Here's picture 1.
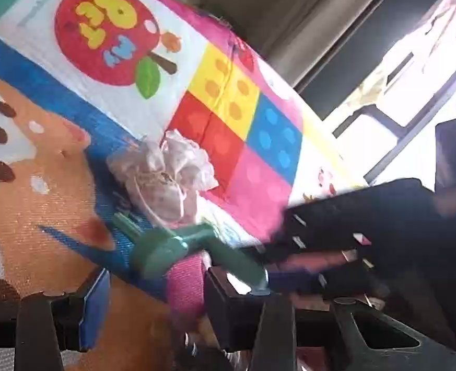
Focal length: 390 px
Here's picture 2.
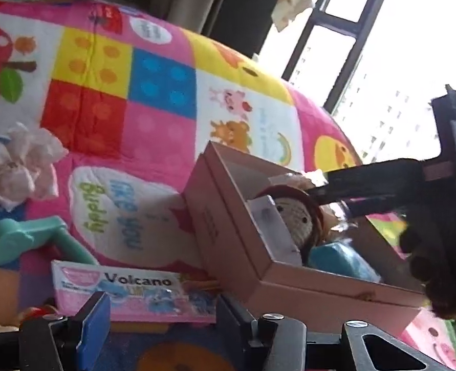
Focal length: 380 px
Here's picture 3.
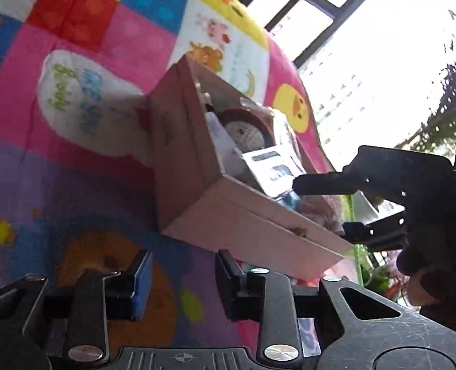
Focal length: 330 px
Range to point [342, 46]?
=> I'd say 250 cm.
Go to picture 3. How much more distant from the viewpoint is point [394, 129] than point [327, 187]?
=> 195 cm, approximately.
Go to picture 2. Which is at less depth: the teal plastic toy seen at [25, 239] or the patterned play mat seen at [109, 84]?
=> The teal plastic toy is closest.
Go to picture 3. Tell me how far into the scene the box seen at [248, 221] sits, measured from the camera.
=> It's roughly 24 cm from the lens.
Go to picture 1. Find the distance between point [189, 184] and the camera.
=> 29 cm.
